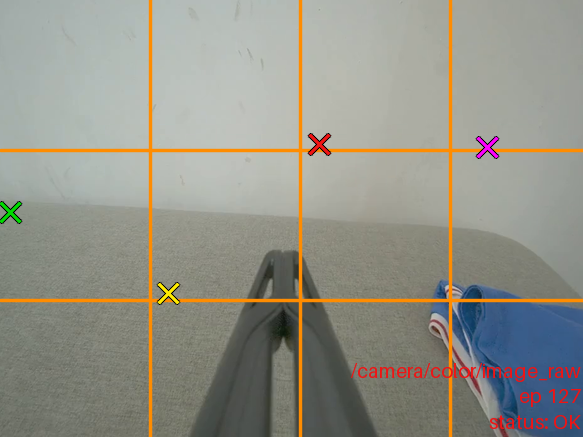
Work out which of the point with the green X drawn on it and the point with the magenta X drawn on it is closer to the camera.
point with the green X drawn on it
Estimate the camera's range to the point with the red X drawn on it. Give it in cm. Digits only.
52.0
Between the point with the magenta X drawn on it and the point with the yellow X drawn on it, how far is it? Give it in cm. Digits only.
51.7
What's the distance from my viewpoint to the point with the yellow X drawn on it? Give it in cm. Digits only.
29.3
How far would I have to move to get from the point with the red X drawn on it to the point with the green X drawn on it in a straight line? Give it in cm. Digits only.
47.2
